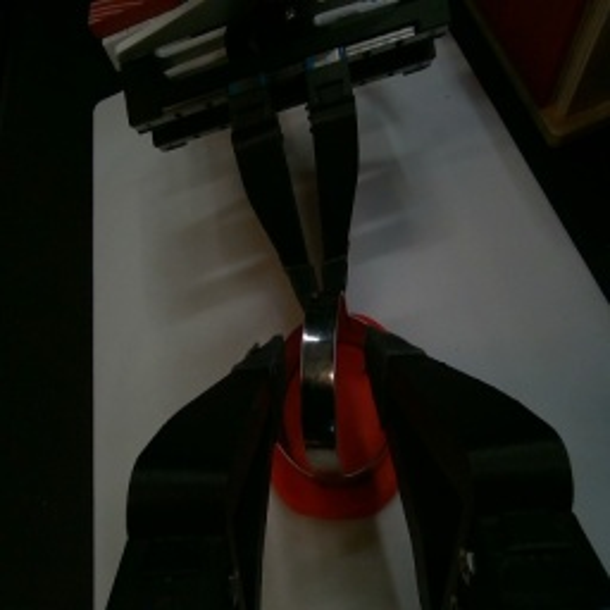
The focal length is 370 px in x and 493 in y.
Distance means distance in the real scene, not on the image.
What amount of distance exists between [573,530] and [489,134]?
193 millimetres

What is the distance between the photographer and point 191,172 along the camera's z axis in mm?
250

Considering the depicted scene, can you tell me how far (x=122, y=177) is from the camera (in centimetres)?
26.0

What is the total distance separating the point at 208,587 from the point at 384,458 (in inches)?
4.04

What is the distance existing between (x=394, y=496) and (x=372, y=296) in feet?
0.242

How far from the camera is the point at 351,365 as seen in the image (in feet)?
0.569

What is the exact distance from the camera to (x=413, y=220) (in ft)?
0.676

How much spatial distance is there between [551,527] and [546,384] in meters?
0.114

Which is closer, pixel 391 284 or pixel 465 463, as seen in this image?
pixel 465 463

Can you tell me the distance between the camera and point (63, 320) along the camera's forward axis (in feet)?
0.737

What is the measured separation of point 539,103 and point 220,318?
19.8 centimetres

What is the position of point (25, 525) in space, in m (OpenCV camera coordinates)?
(-0.137, 0.081, 0.183)

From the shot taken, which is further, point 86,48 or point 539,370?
point 86,48

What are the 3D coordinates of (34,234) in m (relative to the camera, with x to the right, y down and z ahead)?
(-0.185, -0.037, 0.255)

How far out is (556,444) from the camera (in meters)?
0.072

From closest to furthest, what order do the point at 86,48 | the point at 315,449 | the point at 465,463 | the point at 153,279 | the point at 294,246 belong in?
the point at 465,463
the point at 315,449
the point at 294,246
the point at 153,279
the point at 86,48

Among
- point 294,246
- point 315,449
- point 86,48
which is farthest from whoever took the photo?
point 86,48

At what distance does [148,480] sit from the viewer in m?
0.071

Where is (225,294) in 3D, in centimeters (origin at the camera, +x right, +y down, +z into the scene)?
(-4.3, -0.5, 21.0)

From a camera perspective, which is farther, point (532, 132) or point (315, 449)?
point (532, 132)

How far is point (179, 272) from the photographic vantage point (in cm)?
22.2

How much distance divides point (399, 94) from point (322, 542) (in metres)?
0.205

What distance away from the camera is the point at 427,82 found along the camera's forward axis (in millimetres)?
241
